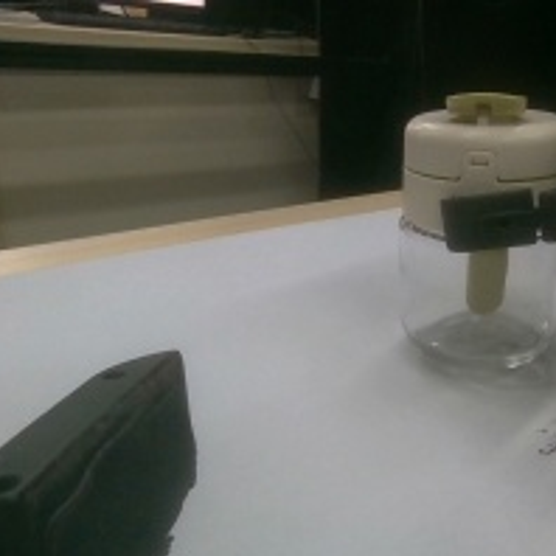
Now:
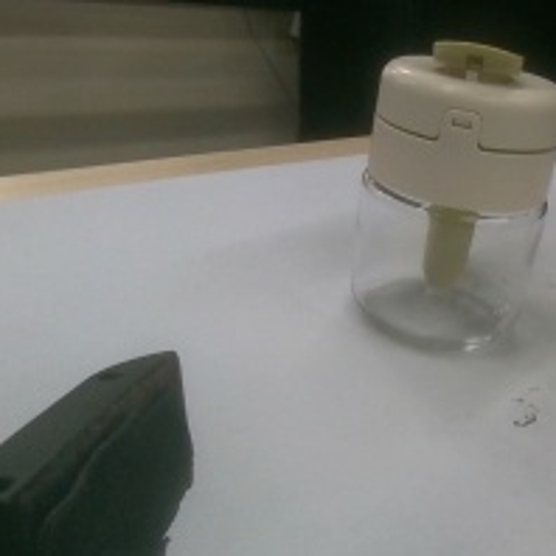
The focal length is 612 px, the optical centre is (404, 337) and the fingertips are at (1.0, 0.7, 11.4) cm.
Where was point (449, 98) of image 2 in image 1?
[465, 142]
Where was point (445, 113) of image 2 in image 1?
[463, 156]
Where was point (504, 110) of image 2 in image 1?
[515, 145]
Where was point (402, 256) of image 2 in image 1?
[446, 290]
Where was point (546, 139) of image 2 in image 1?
out of view
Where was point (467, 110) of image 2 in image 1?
[483, 150]
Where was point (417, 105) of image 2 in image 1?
[438, 153]
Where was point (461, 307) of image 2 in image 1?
[505, 330]
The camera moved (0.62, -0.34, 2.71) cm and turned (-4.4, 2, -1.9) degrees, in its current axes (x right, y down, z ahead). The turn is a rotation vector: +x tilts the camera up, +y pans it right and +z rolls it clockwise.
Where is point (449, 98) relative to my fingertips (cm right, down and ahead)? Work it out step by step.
In image 1: (465, 142)
Lens distortion: small
Corrected for the turn = (465, 142) rotated by (4.4, -2, 1.9) degrees = (452, 91)
Shift in y = 91 - 98 = -7 px, too small to triangulate
Depth by eye: about 22.5 cm
Right of the camera = (x - centre x) * depth / focal length = (449 - 404) * 22.5 / 612 = 1.7 cm
Down from the camera = (y - centre y) * depth / focal length = (98 - 337) * 22.5 / 612 = -8.8 cm
Offset = (right, down, depth) - fingertips = (1.7, -8.8, 22.5) - (1.0, 0.7, 11.4) = (0.7, -9.5, 11.1) cm
If I closed now, would that point be between the fingertips? no
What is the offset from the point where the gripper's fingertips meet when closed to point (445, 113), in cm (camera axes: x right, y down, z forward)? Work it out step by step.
In image 1: (463, 156)
Lens distortion: small
Corrected for the turn = (463, 156) rotated by (4.4, -2, 1.9) degrees = (450, 106)
Shift in y = 106 - 113 = -7 px, too small to triangulate
Depth by eye: about 22.6 cm
Right of the camera = (x - centre x) * depth / focal length = (445 - 404) * 22.6 / 612 = 1.5 cm
Down from the camera = (y - centre y) * depth / focal length = (113 - 337) * 22.6 / 612 = -8.3 cm
Offset = (right, down, depth) - fingertips = (1.5, -8.3, 22.6) - (1.0, 0.7, 11.4) = (0.5, -9.0, 11.2) cm
If I closed now, would that point be between the fingertips? no
